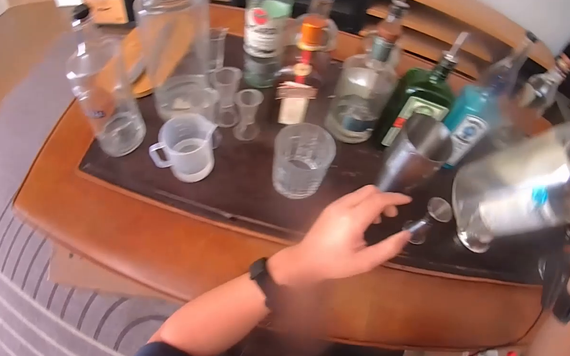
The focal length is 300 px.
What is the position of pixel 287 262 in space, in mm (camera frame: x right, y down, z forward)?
(2, 93, 316)

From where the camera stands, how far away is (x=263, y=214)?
0.451 metres

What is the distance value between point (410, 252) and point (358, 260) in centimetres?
17.7

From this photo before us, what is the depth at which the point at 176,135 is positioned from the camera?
1.467 ft

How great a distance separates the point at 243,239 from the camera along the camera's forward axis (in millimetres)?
427

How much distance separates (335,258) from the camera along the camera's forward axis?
29.5 centimetres

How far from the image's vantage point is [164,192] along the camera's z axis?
1.464ft

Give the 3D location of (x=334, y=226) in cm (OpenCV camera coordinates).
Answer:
(5.1, 5.0, 29.8)

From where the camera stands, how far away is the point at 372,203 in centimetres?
30.0

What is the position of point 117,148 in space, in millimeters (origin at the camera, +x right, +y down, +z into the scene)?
(-299, -50, 459)

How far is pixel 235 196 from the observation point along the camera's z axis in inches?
18.09

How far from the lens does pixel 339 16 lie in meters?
1.281

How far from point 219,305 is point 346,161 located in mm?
334

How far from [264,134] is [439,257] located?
37.1 cm

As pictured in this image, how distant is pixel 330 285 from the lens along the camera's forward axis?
42.1cm
